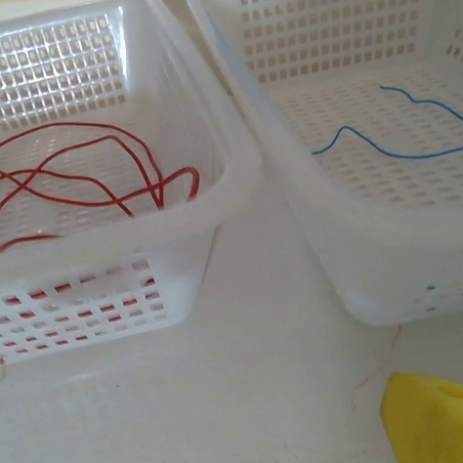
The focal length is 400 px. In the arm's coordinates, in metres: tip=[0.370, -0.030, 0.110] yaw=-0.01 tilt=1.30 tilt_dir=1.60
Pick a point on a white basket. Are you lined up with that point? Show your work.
White basket: at (107, 61)
Going straight down, the gripper lands: below the image
Error right in the image ≈ -0.072 m
Error up in the image ≈ 0.366 m
Image right, in the arm's axes = (cos(yaw), sin(yaw)) = (cos(-0.01), sin(-0.01)) = (1.000, -0.010)
Image up, in the arm's axes = (-sin(yaw), cos(yaw)) = (0.010, 1.000)
Move = error right × image right + error up × image up = -0.072 × (1.000, -0.010) + 0.366 × (0.010, 1.000) = (-0.068, 0.367) m
Goal = tip + move = (0.370, -0.030) + (-0.068, 0.367) = (0.302, 0.337) m
Distance to move = √((-0.068)² + 0.367²) = 0.373 m
Lined up (within 0.02 m)? 0.373 ≥ 0.02, so no
